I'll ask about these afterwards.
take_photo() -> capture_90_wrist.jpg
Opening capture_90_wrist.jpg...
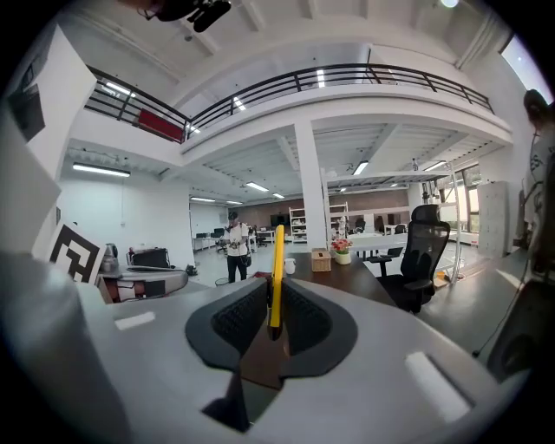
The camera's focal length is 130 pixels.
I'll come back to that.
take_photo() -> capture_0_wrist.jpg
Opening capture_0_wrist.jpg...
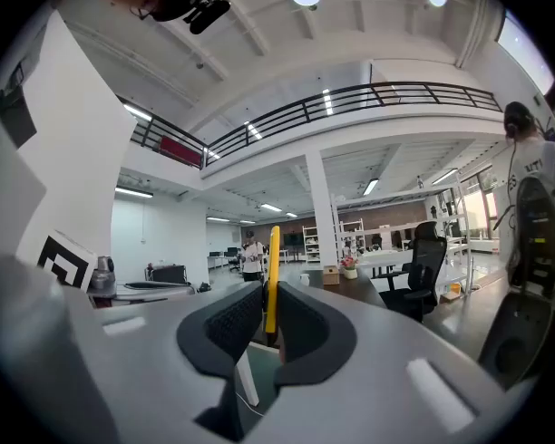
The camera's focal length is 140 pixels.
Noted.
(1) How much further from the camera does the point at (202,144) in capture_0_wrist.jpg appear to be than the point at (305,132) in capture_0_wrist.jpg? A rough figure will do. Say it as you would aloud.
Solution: one hundred seventeen centimetres
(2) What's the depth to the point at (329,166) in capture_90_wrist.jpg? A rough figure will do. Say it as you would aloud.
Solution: three hundred thirty-eight centimetres
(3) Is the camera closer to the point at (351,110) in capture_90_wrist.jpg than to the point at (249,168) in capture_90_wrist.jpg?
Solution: yes
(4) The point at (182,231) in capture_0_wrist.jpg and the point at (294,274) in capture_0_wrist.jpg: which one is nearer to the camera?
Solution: the point at (294,274) in capture_0_wrist.jpg
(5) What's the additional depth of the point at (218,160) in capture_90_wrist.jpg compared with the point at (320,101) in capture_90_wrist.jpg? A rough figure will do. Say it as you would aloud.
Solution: one hundred thirty-three centimetres
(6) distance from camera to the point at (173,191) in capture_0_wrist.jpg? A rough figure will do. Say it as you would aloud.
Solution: two hundred ninety-eight centimetres
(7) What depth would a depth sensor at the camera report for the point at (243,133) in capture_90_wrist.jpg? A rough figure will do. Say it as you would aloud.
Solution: one hundred sixty-four centimetres
